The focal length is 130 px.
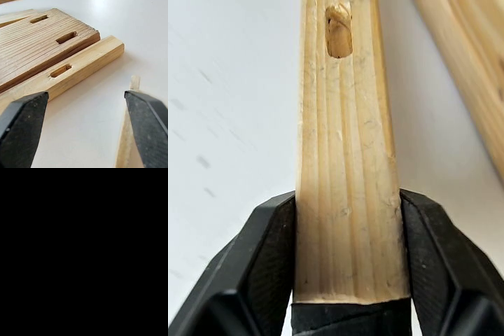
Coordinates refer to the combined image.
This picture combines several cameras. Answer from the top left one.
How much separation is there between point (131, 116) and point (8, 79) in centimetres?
14.0

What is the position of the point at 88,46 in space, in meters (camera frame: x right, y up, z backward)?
(0.007, 0.060, -0.214)

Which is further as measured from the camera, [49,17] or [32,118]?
[49,17]

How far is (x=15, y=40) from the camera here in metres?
0.212

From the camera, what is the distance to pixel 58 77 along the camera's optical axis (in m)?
0.160

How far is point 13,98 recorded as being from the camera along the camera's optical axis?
5.67 inches

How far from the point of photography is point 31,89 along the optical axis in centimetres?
15.1

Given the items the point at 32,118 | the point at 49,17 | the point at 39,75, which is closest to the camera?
the point at 32,118

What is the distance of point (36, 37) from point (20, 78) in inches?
3.25

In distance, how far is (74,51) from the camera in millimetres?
200

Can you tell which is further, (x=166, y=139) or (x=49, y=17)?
(x=49, y=17)

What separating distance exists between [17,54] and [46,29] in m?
0.069

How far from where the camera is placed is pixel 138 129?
7.8 cm

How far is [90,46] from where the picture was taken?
0.198 metres

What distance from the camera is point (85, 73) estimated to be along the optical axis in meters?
0.180

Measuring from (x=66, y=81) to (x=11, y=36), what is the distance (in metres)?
0.129

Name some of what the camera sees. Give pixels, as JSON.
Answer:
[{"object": "thin crossbar", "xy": [134, 81]}]

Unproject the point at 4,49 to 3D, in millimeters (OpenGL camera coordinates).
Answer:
(-113, 49, -198)
